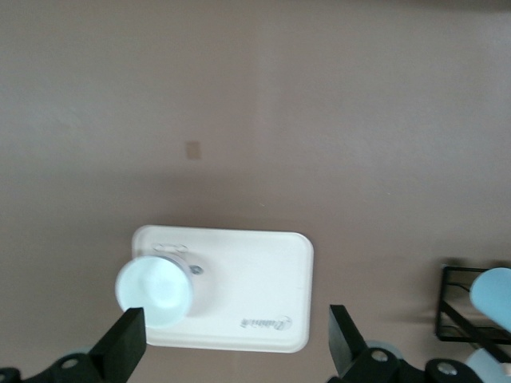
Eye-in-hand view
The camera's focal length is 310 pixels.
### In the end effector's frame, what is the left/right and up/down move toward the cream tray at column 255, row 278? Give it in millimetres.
Aligning the claw with the cream tray at column 255, row 278 in gripper coordinates takes 6 millimetres to the right and 117 millimetres down.

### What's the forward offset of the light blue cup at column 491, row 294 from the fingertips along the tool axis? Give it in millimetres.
About 252 millimetres.

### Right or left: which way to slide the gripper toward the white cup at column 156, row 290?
I'd say left.

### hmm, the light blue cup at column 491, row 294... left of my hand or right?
Right for the light blue cup at column 491, row 294.

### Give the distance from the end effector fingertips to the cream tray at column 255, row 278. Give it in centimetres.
The gap is 38.4 centimetres.

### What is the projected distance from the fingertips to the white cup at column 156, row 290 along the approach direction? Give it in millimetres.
Close to 357 millimetres.

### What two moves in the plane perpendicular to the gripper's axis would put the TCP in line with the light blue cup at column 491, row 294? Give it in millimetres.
Move the gripper 332 millimetres to the right and 97 millimetres down.

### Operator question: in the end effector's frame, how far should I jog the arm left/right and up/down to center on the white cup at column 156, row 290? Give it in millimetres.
To line the gripper up with the white cup at column 156, row 290 in its own frame, it should move 166 millimetres to the left and 135 millimetres down.

